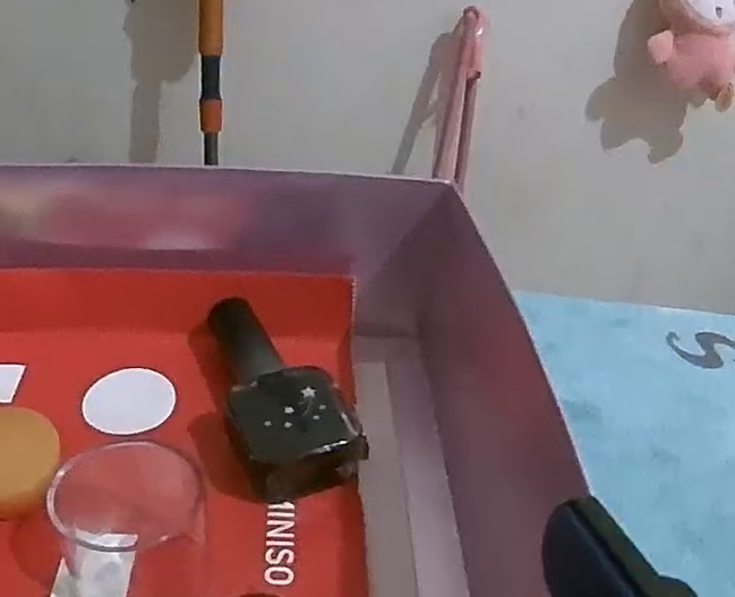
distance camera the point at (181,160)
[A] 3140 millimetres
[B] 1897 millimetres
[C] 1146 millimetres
C
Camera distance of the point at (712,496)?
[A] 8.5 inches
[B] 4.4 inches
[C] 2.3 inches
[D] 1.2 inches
A
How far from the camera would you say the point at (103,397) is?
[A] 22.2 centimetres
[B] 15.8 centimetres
A
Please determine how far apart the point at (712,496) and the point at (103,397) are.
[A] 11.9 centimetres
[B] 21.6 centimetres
B
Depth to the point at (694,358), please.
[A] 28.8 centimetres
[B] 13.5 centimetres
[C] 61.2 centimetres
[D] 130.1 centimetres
A
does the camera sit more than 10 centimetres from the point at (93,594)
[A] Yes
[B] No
A
